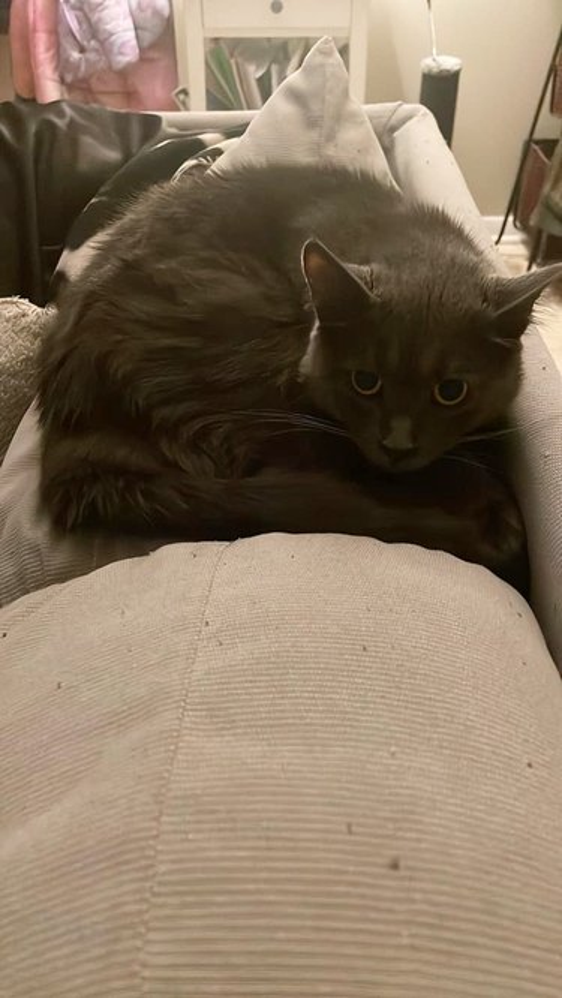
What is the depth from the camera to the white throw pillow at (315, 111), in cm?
155.2
